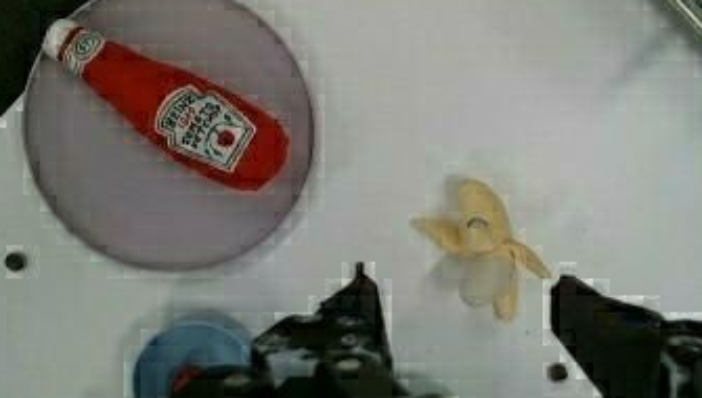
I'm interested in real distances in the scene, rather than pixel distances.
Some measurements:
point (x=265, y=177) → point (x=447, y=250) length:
17 centimeters
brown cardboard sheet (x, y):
can't see any brown cardboard sheet
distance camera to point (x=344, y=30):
57 centimeters
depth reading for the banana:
56 centimeters
